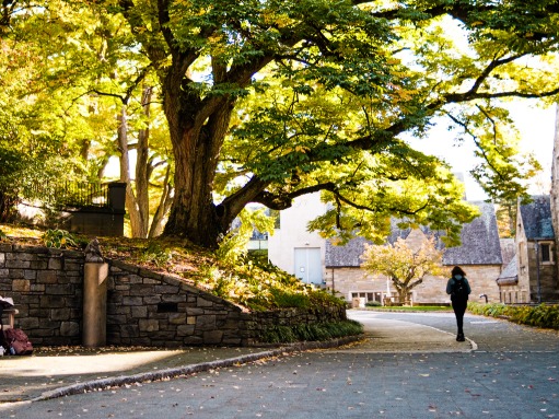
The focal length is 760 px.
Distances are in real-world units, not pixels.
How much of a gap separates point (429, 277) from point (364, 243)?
192 inches

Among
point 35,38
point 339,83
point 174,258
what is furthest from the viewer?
point 35,38

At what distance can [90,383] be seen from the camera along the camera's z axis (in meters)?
8.12

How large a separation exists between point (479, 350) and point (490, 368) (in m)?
3.66

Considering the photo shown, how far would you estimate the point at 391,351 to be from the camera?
14543 mm

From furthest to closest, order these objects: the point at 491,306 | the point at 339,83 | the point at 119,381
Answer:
the point at 491,306
the point at 339,83
the point at 119,381

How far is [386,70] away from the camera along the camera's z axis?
541 inches

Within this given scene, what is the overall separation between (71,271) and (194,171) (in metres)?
5.78

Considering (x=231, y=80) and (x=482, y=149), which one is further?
(x=482, y=149)

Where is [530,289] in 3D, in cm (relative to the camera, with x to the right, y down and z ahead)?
(1318, 422, 4147)

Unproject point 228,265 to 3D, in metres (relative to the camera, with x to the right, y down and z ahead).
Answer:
(-1.17, 1.27, 17.31)

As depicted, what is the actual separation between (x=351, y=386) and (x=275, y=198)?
43.3 feet

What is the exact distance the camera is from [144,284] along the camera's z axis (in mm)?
14004

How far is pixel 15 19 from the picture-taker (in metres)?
18.3

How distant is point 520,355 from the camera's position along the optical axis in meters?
13.4

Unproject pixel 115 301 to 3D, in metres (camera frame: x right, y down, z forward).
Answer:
(-3.04, 1.71, 13.98)

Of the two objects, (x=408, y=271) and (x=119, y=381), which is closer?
(x=119, y=381)

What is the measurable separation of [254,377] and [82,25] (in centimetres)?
1349

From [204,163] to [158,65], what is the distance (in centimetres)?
270

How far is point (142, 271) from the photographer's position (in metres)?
14.0

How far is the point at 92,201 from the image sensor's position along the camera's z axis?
22153 mm

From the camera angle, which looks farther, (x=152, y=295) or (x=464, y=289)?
(x=464, y=289)

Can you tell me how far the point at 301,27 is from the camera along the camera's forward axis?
13744mm
